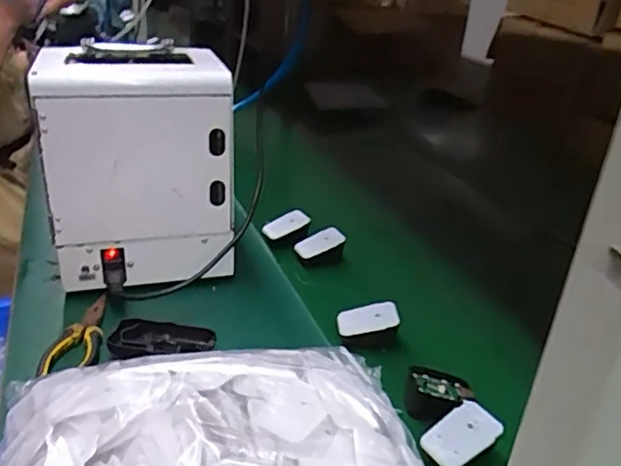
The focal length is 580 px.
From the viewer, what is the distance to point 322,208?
6.462 feet

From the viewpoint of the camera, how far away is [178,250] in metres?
0.743

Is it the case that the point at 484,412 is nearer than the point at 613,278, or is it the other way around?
the point at 613,278

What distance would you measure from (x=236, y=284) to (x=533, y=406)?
1.690 feet

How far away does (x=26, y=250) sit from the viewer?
32.30 inches

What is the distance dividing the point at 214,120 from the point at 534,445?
497mm

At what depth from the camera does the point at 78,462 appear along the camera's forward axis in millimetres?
423

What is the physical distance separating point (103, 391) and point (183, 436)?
8.8 cm

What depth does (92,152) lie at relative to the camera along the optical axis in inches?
25.82

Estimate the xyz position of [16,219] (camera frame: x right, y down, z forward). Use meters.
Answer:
(-0.730, -0.034, 1.430)

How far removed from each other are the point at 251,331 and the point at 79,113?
0.317 m

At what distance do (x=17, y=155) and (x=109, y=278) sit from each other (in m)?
0.949

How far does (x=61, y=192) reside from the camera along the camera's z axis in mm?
672

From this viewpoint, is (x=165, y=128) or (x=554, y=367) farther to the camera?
(x=165, y=128)

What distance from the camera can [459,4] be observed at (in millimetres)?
2504

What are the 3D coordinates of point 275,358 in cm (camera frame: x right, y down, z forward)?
(-3.3, 11.6, 53.8)

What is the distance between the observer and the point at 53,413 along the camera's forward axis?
46.6cm

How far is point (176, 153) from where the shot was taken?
2.240 ft

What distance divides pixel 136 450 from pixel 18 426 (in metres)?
0.131

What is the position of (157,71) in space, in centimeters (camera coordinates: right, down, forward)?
(-17.5, -18.5, 66.4)

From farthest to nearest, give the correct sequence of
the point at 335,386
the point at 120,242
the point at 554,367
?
1. the point at 120,242
2. the point at 335,386
3. the point at 554,367

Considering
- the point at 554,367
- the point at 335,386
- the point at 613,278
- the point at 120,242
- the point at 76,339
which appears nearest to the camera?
the point at 613,278
